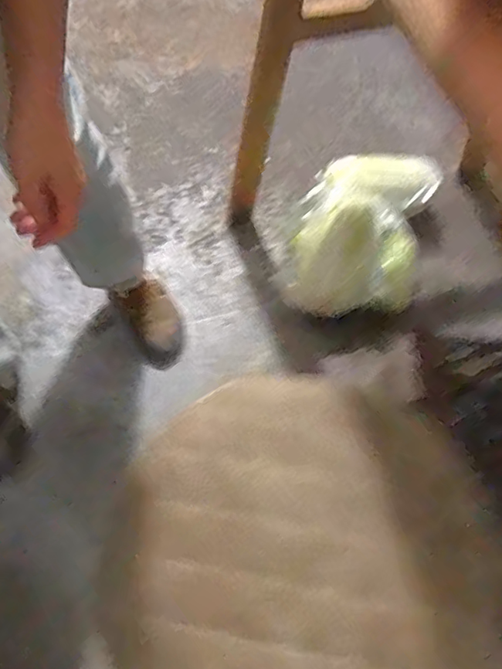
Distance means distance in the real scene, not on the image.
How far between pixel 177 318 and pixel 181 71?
80.9cm

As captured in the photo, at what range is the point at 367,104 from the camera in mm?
1367

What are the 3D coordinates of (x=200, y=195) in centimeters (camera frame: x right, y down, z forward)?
(-11.3, -31.1, 117.7)

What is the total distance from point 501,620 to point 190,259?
816 mm

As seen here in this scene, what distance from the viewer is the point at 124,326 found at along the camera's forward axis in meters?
1.02

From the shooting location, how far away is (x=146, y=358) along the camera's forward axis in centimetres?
99.2

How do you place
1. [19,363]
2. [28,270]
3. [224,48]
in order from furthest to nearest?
[224,48], [28,270], [19,363]

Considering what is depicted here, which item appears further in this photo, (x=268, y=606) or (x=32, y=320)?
(x=32, y=320)

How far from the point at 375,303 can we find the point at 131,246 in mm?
455

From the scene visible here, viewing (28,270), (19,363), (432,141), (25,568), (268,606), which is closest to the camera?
(268,606)

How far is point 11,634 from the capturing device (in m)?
0.79

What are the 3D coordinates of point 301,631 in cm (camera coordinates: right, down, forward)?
(3.5, 20.5, 36.3)

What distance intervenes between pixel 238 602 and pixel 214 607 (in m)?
0.02

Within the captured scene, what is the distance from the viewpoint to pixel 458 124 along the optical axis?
48.37 inches

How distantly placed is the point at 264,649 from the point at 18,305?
0.87 metres

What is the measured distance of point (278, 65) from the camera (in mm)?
891

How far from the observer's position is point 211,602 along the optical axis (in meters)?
0.38

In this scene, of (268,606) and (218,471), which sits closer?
(268,606)

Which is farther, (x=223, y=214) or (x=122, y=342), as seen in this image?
(x=223, y=214)

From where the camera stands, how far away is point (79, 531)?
2.855 ft

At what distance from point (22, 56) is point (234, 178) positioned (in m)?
0.79

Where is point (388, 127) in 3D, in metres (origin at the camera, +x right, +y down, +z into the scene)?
(0.352, -0.527, 1.346)

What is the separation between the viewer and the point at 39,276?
1.08m
